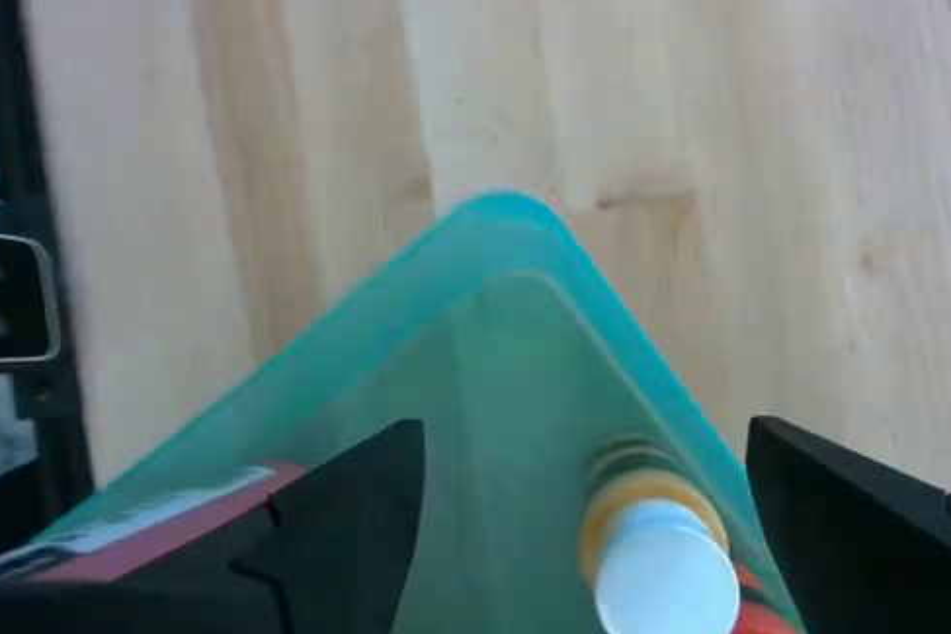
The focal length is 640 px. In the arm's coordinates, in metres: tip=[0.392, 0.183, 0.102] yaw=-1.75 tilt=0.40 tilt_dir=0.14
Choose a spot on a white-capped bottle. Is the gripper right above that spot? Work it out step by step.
White-capped bottle: pixel (668, 578)
Spot straight below the gripper: (615, 403)
Error right in the picture ≈ 0.012 m
Error up in the picture ≈ -0.025 m
Picture right, in the arm's axes = (cos(yaw), sin(yaw)) = (cos(-1.75), sin(-1.75)) = (-0.178, -0.984)
Picture up, in the arm's axes = (-sin(yaw), cos(yaw)) = (0.984, -0.178)
Move = error right × picture right + error up × picture up = 0.012 × (-0.178, -0.984) + (-0.025) × (0.984, -0.178) = (-0.027, -0.007) m
Goal = tip + move = (0.392, 0.183) + (-0.027, -0.007) = (0.365, 0.176) m
Length of the move = √((-0.027)² + (-0.007)²) = 0.028 m
Lined up (within 0.02 m)? 0.028 ≥ 0.02, so no
